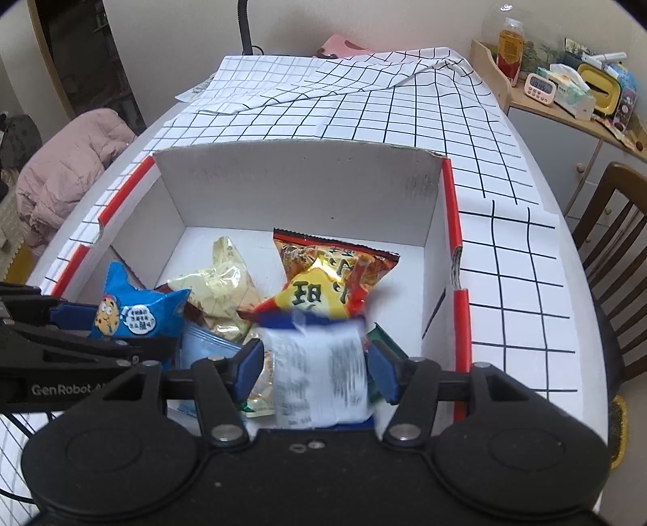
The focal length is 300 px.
Operator: Is the camera more than 110 cm away from the spot at pixel 520,74?
Robot: nope
Operator: Of the spot at pixel 248,78 and the spot at pixel 281,43, which has the smaller depth?
Robot: spot at pixel 248,78
Operator: Distance of the spot at pixel 161,298 from the lens? (Unit: centimetres) Leave out the unit.
Robot: 16.9
Operator: Who's farther from the camera here, the spot at pixel 493,201 or the spot at pixel 101,104?
Robot: spot at pixel 101,104
